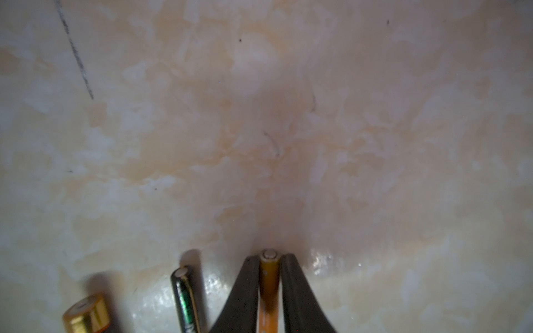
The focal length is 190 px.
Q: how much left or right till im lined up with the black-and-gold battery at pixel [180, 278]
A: Left: 4.3 cm.
